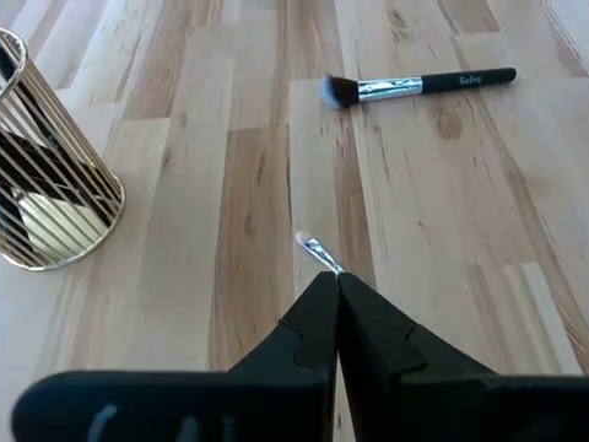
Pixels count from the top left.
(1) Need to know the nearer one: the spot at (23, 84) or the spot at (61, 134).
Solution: spot at (23, 84)
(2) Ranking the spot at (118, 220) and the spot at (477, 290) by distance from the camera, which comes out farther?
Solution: spot at (118, 220)
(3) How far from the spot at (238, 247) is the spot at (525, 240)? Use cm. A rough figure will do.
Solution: 16
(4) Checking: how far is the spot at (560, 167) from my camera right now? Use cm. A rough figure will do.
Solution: 24
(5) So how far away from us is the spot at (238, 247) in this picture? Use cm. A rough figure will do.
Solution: 23
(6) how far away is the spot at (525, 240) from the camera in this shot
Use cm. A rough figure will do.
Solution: 21
